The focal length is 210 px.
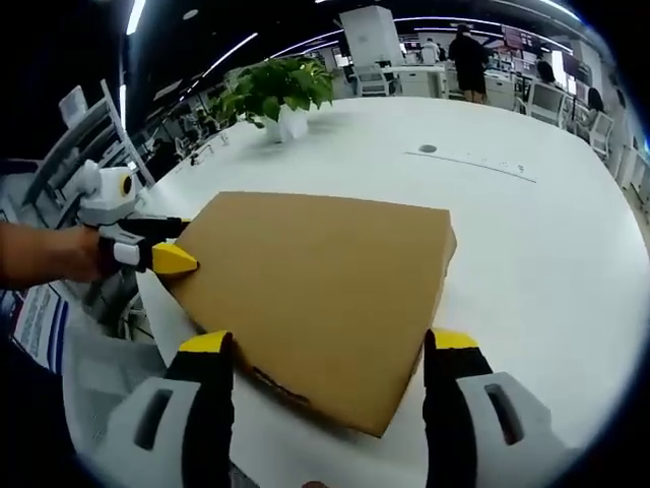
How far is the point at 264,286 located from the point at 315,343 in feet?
0.185

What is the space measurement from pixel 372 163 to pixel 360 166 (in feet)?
0.085

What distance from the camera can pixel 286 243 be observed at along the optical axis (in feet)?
0.523

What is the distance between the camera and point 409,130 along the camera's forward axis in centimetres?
48.2

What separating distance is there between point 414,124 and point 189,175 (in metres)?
0.960

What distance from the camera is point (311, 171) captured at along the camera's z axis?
0.446 m

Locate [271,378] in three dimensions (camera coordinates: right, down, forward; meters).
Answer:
(-0.028, 0.073, 0.093)

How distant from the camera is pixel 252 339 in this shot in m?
0.113

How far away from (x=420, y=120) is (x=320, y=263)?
0.611m

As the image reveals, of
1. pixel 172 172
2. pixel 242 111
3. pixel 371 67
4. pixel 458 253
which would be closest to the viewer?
pixel 458 253

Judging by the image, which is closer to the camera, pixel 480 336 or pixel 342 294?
pixel 342 294

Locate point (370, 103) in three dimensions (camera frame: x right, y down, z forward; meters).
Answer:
(0.196, -0.603, 0.789)

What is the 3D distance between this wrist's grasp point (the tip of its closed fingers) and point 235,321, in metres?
0.074

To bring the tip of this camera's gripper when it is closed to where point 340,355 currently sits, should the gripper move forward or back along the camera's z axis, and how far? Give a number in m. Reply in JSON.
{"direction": "back", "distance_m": 0.034}

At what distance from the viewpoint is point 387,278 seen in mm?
115

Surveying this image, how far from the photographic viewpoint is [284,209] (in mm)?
192

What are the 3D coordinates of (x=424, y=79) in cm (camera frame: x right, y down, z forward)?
(132.2, -216.0, 204.9)

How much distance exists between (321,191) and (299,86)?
385 mm

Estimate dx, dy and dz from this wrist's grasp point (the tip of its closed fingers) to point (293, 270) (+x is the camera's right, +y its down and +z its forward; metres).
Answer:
(-0.033, -0.035, 0.012)

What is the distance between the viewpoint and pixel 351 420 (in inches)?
2.76

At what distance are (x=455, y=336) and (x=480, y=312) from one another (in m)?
0.118

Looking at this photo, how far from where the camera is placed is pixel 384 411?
70mm

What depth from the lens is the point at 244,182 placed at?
51.9 cm

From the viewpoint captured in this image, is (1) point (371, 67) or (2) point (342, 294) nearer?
(2) point (342, 294)

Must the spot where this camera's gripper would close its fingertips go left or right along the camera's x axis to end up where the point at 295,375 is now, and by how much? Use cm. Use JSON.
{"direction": "left", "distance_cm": 2.7}

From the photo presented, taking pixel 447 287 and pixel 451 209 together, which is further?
pixel 451 209

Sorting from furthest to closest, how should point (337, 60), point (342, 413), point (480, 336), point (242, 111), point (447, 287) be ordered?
point (337, 60) → point (242, 111) → point (447, 287) → point (480, 336) → point (342, 413)
